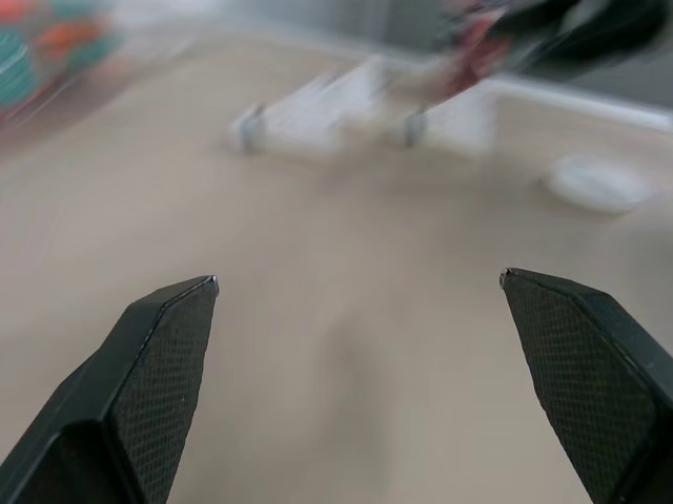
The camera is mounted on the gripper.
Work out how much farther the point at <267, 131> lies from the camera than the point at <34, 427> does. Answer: About 26.1 cm.
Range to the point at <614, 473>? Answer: Roughly 6.2 cm.
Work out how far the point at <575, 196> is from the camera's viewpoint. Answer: Close to 29.8 cm.
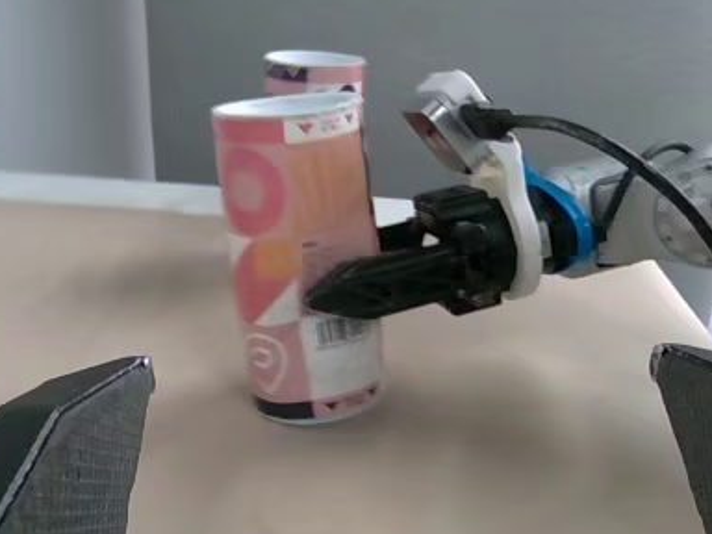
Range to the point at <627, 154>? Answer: Roughly 34.4 cm.
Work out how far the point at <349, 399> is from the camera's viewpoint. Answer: Close to 36.2 cm.
